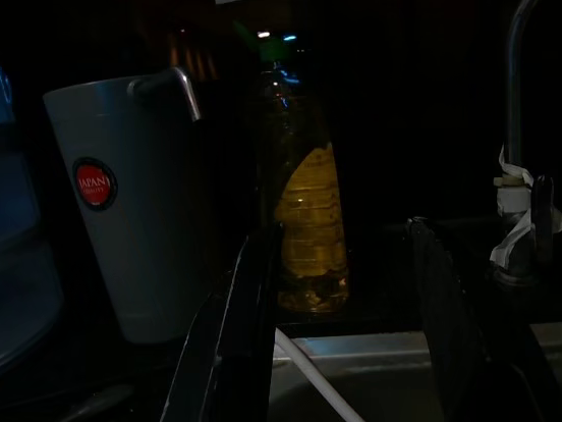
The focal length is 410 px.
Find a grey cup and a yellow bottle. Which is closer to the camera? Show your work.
Grey cup: pixel (130, 208), depth ≈ 34.3 cm
Yellow bottle: pixel (311, 229), depth ≈ 40.2 cm
Depths: 34.3 < 40.2
Answer: grey cup
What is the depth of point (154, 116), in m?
0.34
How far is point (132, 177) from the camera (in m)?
0.34
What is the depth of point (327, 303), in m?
0.41
